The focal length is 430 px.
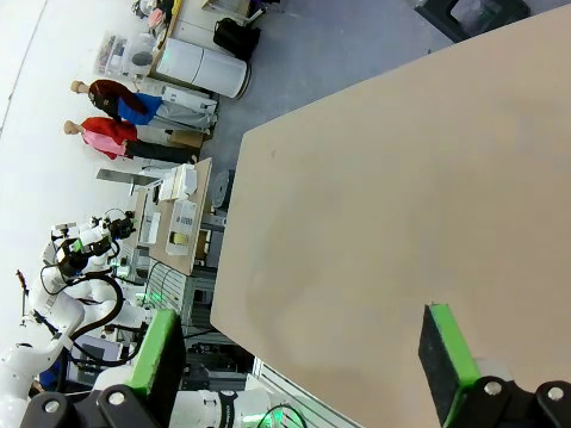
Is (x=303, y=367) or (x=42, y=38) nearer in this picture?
(x=303, y=367)

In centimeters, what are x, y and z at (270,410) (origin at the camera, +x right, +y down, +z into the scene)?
(-4.2, 52.6, 107.7)

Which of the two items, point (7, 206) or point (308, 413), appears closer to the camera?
point (308, 413)

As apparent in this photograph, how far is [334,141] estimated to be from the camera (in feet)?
2.785

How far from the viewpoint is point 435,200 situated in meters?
0.584

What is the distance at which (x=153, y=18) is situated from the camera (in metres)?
4.188

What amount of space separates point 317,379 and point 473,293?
1.180ft

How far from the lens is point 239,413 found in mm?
1056

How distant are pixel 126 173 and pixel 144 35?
1.867 m

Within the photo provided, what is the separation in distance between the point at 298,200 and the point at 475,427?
85.6 centimetres

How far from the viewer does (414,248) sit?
605mm

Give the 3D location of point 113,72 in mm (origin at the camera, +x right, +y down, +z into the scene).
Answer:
(-2048, -1673, 4686)

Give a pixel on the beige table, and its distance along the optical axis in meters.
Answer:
(441, 205), 0.574 meters

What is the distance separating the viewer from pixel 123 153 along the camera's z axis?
4582 mm

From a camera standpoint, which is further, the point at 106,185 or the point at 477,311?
the point at 106,185

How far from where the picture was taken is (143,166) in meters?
4.959

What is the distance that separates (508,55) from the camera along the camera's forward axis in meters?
0.502

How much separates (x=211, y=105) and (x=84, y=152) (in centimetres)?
163.9
